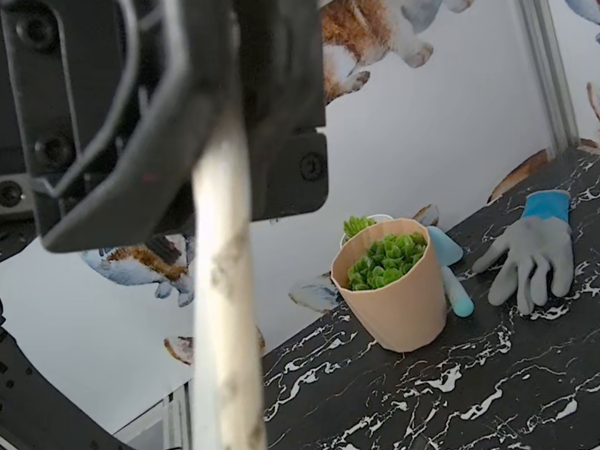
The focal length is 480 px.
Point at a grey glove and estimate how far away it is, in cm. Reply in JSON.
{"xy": [538, 245], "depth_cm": 64.3}
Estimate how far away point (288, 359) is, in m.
0.74
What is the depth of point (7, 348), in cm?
40.6
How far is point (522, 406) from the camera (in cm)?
50.7
